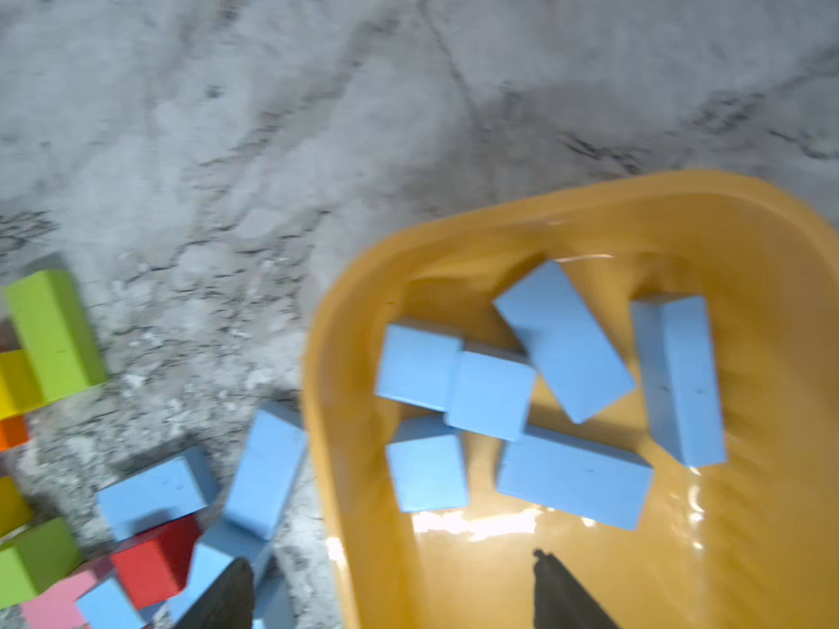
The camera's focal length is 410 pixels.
**After mirroring the image left-to-right, which would appear higher, the blue block located at column 573, row 354 or the blue cube located at column 585, row 478?**
the blue block

**If you crop this photo from the bottom edge upward, is the blue block located at column 573, row 354 the last of the two to be cut away, compared with the blue cube located at column 585, row 478?**
yes

